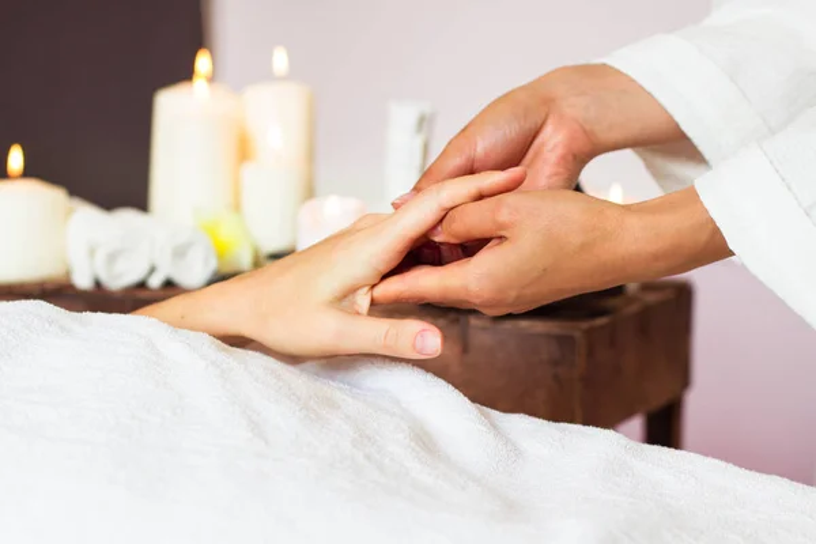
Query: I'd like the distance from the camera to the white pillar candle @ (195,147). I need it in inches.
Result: 49.2 inches
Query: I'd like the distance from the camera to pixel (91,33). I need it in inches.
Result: 60.6 inches
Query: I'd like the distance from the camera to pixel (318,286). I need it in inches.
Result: 35.0 inches
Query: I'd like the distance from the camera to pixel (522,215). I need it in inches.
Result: 34.4 inches
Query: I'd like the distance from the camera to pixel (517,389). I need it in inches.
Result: 41.2 inches
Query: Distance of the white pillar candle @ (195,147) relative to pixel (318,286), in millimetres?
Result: 393 millimetres
